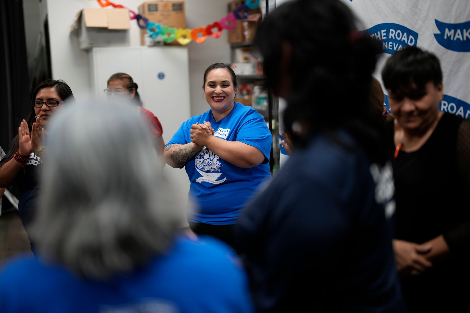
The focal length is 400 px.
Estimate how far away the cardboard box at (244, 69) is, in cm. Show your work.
Edge pixels: (230, 66), (255, 66)
Real size ≈ 31.6 cm
Size in pixels = 255 - 230 = 25 px
Distance = focal length * real size / size in pixels = 400 * 31.6 / 25 = 505.6 cm
